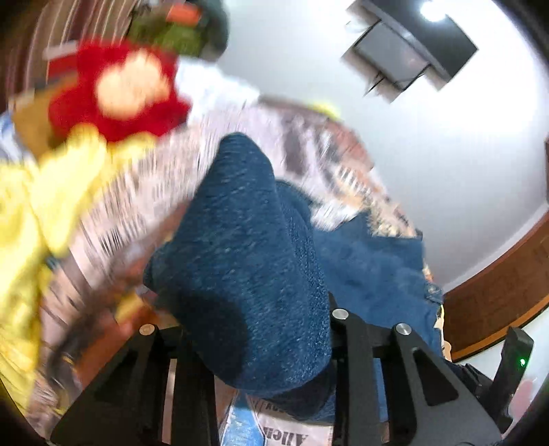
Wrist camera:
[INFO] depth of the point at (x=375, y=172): 612mm
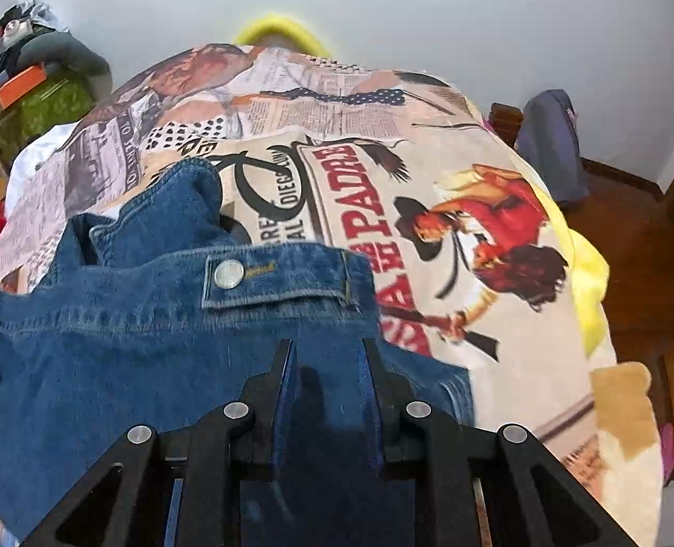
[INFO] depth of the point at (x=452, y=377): 167mm
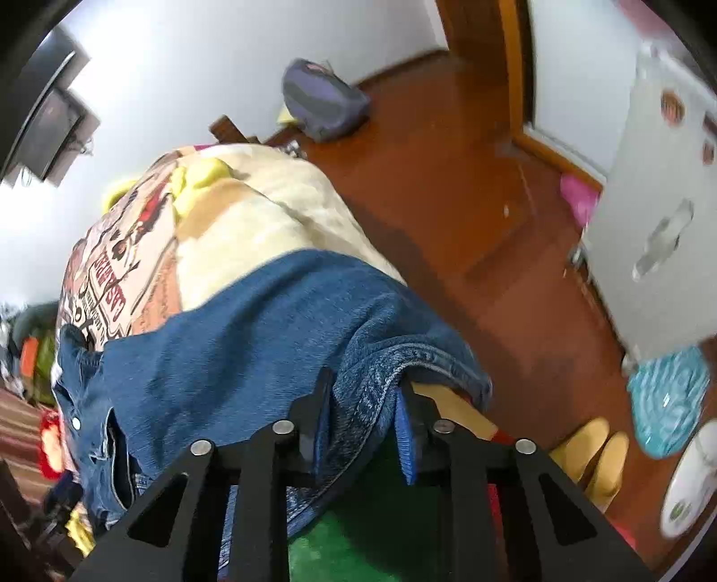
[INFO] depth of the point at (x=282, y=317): 150mm
